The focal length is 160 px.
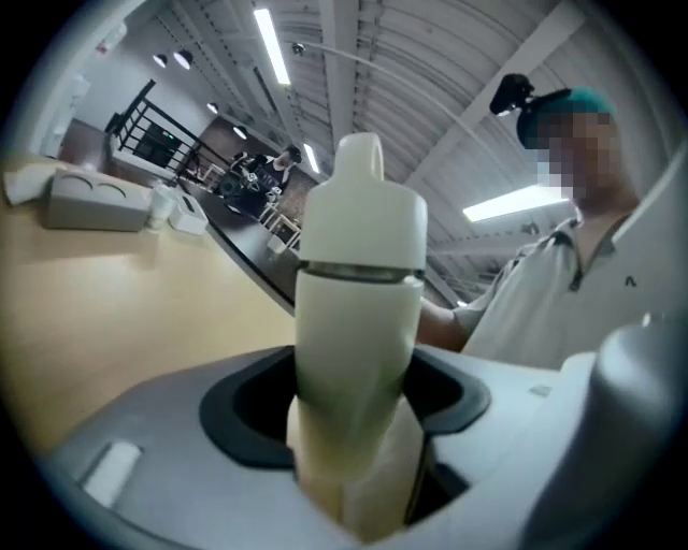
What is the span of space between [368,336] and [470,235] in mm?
3620

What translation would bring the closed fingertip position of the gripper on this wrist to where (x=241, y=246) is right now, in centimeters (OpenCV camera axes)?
(-51.0, -15.3, 58.5)

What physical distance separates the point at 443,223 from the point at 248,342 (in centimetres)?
378.1

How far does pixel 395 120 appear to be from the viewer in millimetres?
1778

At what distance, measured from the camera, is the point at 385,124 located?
1.949 metres

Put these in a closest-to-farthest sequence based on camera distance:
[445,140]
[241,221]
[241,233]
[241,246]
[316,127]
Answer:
[241,246] < [241,233] < [241,221] < [445,140] < [316,127]

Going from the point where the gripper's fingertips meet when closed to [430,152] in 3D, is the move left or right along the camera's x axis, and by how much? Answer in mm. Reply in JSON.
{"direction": "right", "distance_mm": 1009}

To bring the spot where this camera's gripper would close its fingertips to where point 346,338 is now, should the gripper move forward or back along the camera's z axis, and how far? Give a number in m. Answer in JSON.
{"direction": "back", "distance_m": 0.039}

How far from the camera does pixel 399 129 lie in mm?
1881

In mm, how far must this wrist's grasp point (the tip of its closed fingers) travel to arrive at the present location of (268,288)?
648

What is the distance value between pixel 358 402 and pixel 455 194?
3.015 m

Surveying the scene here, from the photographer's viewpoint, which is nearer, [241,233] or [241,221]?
[241,233]

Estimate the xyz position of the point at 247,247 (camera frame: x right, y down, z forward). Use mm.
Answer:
(-497, -100, 743)

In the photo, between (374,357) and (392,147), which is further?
(392,147)

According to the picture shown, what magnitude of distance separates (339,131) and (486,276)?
4.040m

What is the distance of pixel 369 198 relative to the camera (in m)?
0.066

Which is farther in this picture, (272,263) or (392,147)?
(392,147)

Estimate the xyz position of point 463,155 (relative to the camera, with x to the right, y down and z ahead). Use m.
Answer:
(1.460, -1.394, 1.499)

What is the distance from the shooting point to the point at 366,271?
70mm

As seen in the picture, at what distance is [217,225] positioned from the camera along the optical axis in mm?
659

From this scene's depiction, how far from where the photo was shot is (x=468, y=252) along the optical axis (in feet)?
8.669

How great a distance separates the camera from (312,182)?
15.744ft

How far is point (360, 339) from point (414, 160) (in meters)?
3.040

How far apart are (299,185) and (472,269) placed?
5543 millimetres

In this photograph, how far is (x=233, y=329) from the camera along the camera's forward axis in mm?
311

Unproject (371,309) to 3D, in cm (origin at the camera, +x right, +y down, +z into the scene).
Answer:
(1.1, 1.9, 6.9)

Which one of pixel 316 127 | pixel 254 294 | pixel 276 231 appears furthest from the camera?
pixel 276 231
